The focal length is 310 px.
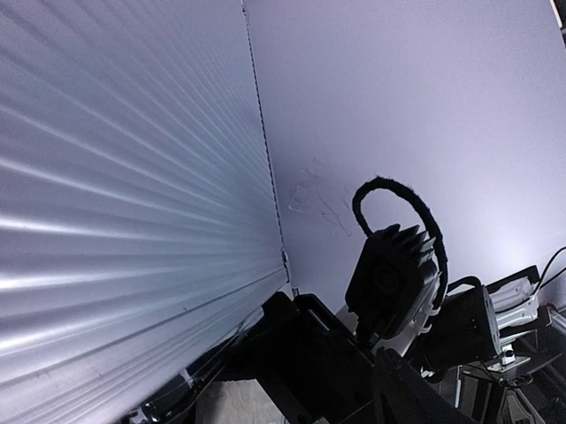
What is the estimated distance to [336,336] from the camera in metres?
0.174

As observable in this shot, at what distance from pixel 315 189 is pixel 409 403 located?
24.79 inches

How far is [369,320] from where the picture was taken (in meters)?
0.150

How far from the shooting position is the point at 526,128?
0.592 m

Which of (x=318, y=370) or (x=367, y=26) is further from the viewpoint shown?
(x=367, y=26)

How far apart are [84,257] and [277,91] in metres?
0.641

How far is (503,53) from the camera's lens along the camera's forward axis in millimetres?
568

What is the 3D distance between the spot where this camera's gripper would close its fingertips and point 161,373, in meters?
0.041

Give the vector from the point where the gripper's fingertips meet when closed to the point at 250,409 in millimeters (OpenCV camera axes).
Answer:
(-30, 122, 142)

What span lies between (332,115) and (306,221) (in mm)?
242

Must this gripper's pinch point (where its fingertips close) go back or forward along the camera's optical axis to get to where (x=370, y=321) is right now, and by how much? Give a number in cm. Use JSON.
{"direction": "forward", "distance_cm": 5.5}

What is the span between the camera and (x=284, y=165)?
2.211 feet

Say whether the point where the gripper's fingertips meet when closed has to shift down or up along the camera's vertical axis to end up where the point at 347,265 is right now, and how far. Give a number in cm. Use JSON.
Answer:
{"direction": "down", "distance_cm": 7.3}

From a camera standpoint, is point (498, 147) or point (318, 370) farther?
point (498, 147)

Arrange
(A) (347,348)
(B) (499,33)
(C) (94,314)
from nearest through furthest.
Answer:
(C) (94,314) → (A) (347,348) → (B) (499,33)

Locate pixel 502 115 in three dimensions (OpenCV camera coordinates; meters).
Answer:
(0.524, -0.233, 0.596)

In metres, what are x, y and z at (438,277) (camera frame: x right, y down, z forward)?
(0.074, 0.031, 0.136)

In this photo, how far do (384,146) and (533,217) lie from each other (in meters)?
0.455

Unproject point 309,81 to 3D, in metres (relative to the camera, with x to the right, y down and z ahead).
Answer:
(0.056, -0.282, 0.632)

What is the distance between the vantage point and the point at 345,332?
0.581ft

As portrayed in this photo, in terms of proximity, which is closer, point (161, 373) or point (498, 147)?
point (161, 373)

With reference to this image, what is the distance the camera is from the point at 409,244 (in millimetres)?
129

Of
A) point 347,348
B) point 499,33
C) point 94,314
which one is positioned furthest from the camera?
point 499,33

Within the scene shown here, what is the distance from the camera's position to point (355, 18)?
1.946 feet

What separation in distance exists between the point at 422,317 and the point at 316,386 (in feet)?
0.244

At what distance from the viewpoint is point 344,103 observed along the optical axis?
0.634m

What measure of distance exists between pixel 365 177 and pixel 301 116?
19.3cm
